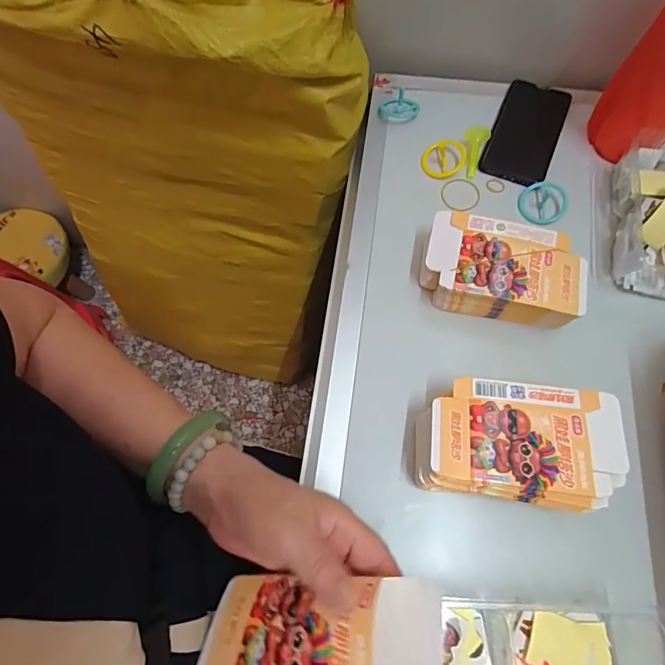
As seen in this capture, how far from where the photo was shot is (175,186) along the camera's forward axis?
0.620m

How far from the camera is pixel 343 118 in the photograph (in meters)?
0.486

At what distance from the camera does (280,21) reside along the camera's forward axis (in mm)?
401

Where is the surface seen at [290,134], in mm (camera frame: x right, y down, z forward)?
(-50, -235, 502)

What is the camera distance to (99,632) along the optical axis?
7.62 inches

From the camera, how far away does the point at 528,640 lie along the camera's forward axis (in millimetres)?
327

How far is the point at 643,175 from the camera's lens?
460 mm

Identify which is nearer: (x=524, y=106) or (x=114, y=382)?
(x=114, y=382)

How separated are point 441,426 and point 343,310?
177mm

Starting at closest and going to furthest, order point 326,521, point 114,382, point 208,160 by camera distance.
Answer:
point 326,521 → point 114,382 → point 208,160

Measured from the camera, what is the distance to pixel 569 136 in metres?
0.518

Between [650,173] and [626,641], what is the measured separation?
1.475 ft

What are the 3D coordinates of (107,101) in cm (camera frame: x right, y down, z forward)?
(-27.2, -27.9, 51.1)

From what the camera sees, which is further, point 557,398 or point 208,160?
point 208,160

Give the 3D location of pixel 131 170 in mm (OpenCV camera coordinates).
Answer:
(-293, -235, 617)

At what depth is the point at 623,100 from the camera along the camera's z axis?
1.501 feet

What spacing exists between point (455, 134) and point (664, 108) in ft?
0.669

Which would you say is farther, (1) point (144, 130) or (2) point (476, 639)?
(1) point (144, 130)

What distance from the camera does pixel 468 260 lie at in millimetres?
403

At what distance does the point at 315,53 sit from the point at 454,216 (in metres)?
0.208

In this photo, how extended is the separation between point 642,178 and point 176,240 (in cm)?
65.9

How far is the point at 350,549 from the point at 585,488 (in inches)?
7.07

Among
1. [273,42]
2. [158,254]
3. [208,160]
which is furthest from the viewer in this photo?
[158,254]
